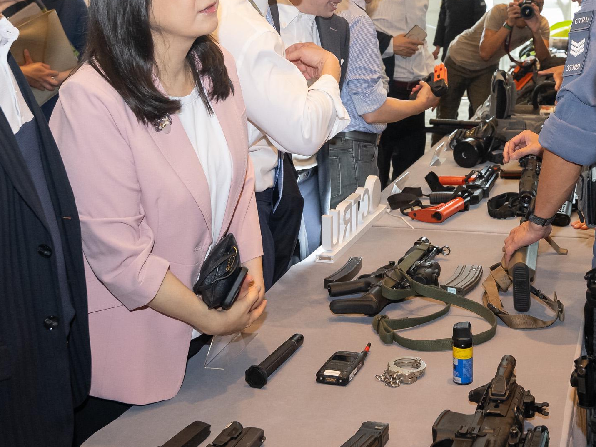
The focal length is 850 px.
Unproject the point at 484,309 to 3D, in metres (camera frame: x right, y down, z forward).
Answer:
(0.44, 0.20, 2.03)

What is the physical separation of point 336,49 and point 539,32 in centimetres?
205

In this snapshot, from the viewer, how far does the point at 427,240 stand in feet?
8.27

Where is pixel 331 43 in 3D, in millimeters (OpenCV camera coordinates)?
(130, -692, 3217)

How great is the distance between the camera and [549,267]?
8.04ft

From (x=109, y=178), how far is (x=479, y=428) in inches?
31.7

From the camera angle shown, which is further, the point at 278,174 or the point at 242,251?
the point at 278,174

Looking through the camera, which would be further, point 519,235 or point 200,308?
point 519,235

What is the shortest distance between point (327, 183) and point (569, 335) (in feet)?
5.28

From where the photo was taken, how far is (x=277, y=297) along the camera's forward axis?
222cm

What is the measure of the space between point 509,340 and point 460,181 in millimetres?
1505

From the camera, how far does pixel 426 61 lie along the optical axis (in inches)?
210

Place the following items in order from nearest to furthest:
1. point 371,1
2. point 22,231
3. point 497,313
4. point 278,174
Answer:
1. point 22,231
2. point 497,313
3. point 278,174
4. point 371,1

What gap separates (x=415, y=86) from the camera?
16.4 ft

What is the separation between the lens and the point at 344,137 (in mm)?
3499

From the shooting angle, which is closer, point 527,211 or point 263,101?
point 263,101

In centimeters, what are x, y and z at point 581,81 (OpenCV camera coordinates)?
(71, -35, 207)

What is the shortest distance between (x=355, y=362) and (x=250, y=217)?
430 mm

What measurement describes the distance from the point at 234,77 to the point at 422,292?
2.34ft

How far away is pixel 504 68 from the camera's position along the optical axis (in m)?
9.26

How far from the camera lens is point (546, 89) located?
4.32m

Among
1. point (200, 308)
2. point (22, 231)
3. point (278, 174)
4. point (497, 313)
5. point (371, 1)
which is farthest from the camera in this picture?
point (371, 1)

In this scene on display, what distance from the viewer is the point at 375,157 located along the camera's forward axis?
359 centimetres
